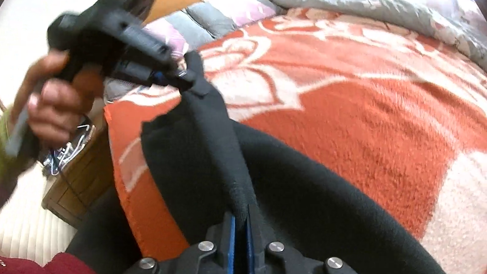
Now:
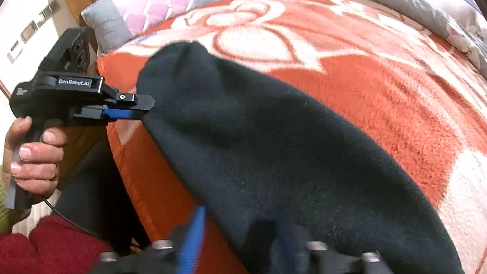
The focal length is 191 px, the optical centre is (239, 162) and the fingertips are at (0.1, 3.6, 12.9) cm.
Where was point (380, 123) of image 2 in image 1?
[356, 153]
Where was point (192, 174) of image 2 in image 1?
[185, 222]
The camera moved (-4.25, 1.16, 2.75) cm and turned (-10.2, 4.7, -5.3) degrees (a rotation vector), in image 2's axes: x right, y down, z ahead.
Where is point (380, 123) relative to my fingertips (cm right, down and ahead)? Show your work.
Match in image 1: (356, 153)
Lens distortion: too large to triangulate
Depth ≈ 18.1 cm
Right of the camera ≈ 16.9 cm
Down from the camera ≈ -4.6 cm
From the fingertips = (right, down, depth) - fingertips = (16.9, -4.6, 18.1) - (0.1, 3.6, 12.9) = (16.8, -8.2, 5.2) cm
Between the fingers? no
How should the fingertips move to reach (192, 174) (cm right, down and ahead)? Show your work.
Match in image 1: (185, 222)
Lens distortion: too large to triangulate
Depth ≈ 16.8 cm
Right of the camera ≈ -4.3 cm
Down from the camera ≈ 1.1 cm
From the fingertips = (right, down, depth) - fingertips = (-4.3, 1.1, 16.8) - (0.1, 3.6, 12.9) = (-4.4, -2.5, 3.9) cm
Between the fingers? no
